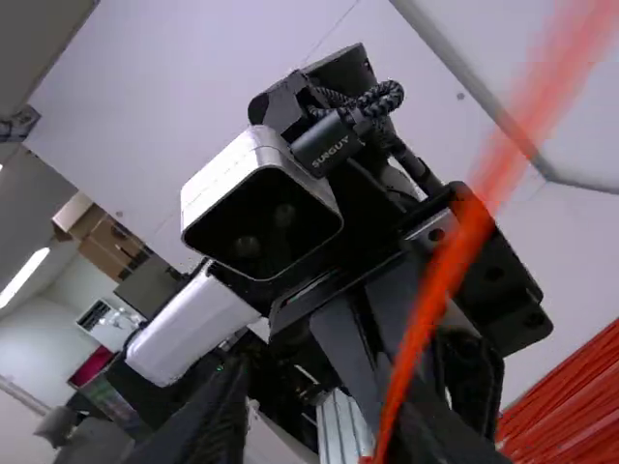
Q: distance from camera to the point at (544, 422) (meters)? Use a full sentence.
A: From where the picture was taken, the point at (544, 422) is about 0.524 m away.
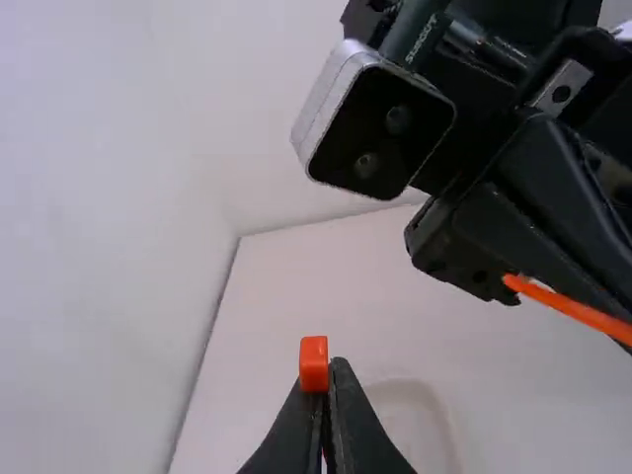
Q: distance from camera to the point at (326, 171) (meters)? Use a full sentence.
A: From where the picture was taken, the point at (326, 171) is about 0.126 m away.
